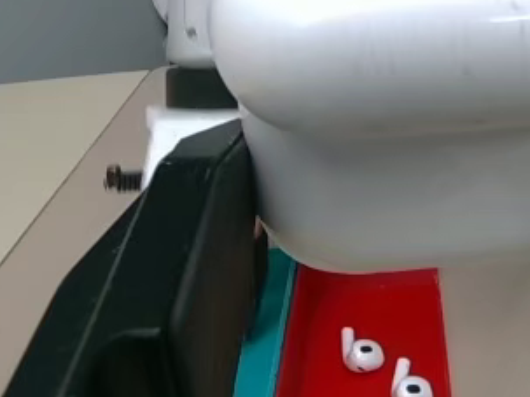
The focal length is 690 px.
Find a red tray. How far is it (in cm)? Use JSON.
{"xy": [392, 308], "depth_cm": 33.7}
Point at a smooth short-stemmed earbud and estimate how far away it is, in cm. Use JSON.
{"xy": [361, 355], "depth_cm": 30.3}
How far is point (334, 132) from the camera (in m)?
0.079
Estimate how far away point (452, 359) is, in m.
0.306
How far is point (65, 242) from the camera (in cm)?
43.8
